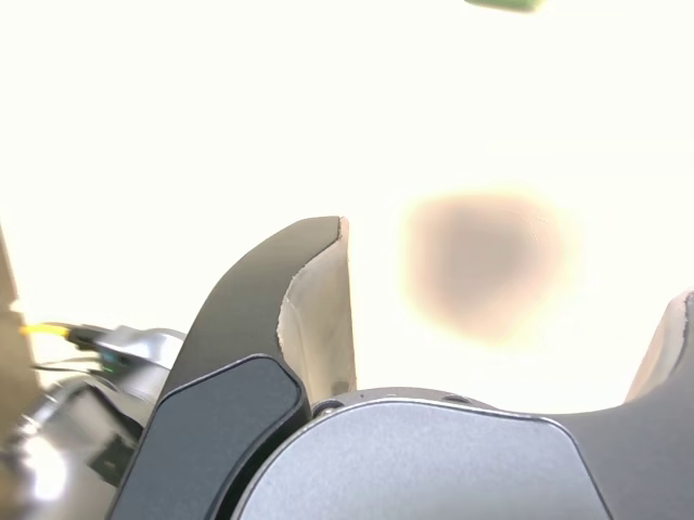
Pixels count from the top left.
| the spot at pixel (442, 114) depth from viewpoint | 0.250 metres |
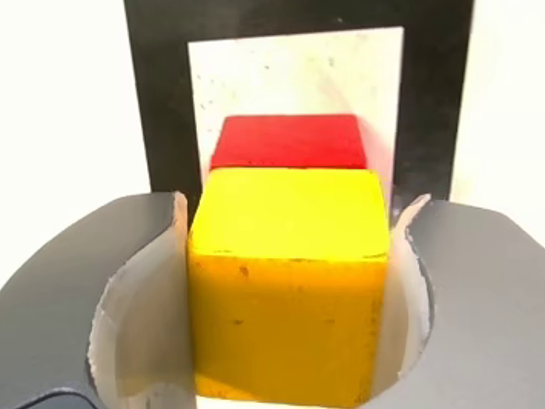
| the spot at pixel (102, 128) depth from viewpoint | 0.194 metres |
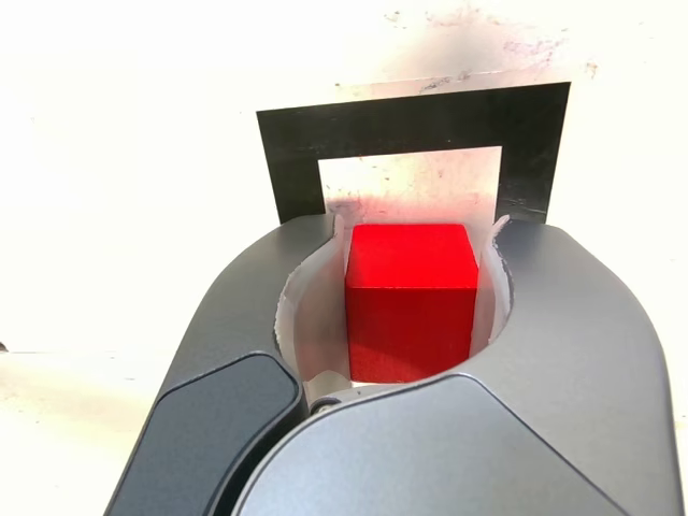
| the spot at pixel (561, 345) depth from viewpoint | 0.065 metres |
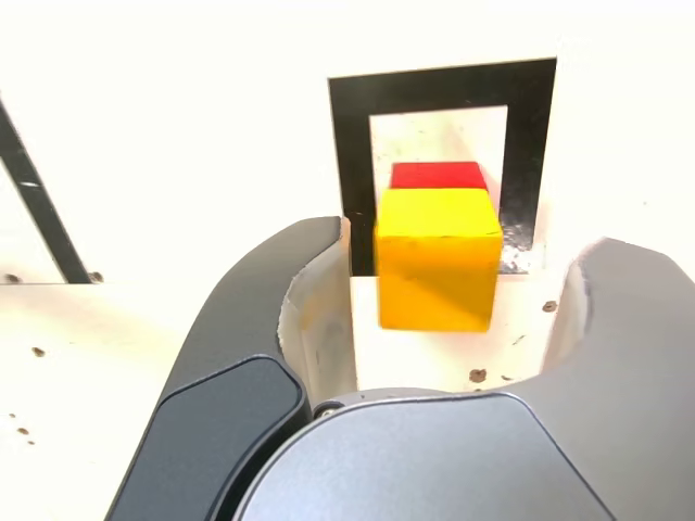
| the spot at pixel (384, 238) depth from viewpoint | 0.137 metres |
